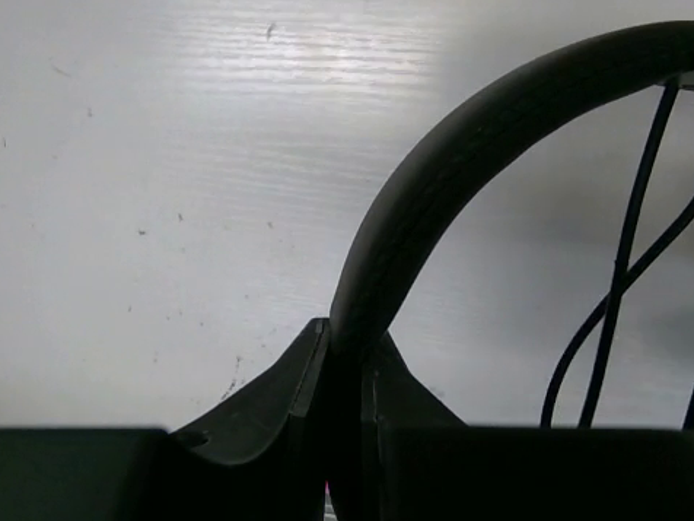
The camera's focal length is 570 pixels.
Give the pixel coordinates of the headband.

(x=489, y=120)

